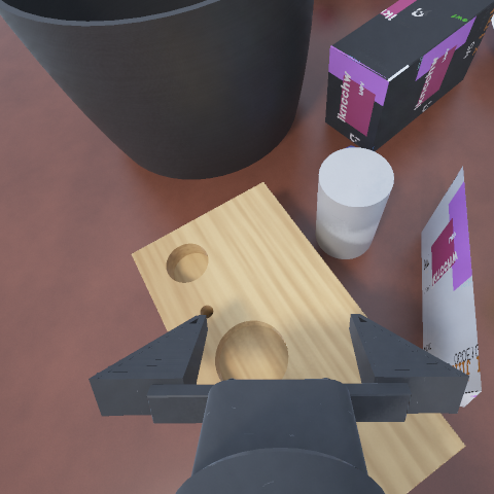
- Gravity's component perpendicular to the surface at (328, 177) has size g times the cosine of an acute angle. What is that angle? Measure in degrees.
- 0 deg
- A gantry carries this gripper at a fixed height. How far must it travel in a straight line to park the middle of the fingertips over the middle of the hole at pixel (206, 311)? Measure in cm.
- 5 centimeters
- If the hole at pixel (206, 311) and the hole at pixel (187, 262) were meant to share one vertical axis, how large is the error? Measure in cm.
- 4 centimeters
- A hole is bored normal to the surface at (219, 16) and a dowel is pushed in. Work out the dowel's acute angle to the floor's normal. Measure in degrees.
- 89 deg
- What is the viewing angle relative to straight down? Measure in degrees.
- 28 deg
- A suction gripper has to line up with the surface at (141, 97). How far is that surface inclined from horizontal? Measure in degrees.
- 86 deg
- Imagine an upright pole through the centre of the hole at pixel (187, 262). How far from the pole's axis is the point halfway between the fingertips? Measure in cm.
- 8 centimeters
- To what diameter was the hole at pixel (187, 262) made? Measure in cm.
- 3 centimeters
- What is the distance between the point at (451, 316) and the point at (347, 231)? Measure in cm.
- 8 centimeters
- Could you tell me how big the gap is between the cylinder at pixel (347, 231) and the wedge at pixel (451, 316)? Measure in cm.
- 4 centimeters
